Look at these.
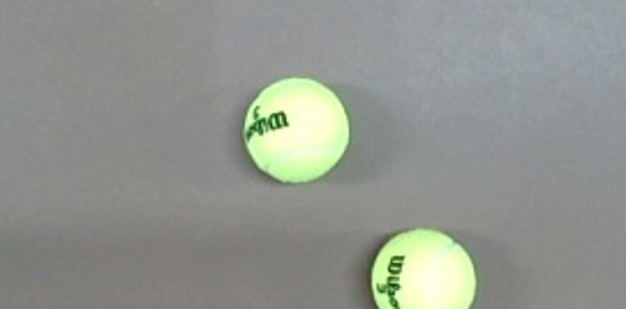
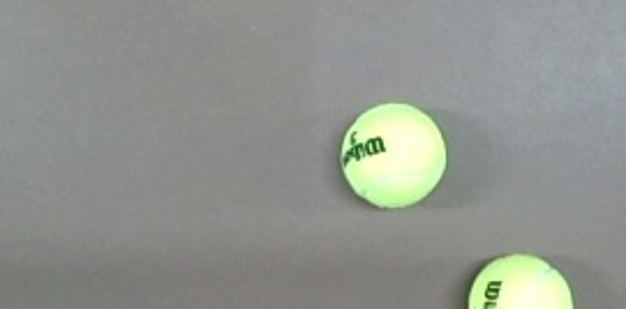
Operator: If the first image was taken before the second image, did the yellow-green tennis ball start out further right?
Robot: No.
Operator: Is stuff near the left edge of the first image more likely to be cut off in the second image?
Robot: No.
